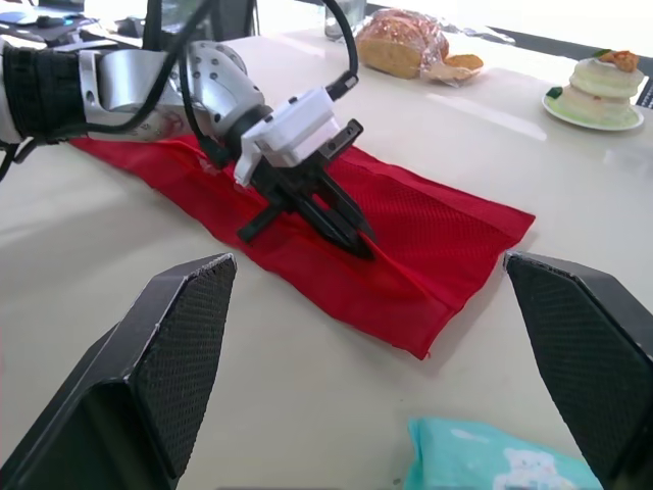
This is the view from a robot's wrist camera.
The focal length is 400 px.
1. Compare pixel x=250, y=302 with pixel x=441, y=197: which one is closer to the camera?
pixel x=250, y=302
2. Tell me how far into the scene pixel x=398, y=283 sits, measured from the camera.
26.9 centimeters
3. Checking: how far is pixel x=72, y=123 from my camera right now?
27.5 centimeters
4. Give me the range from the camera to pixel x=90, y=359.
6.0 centimeters
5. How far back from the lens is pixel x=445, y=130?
47.4 centimeters
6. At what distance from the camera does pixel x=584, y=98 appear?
47.3 centimeters
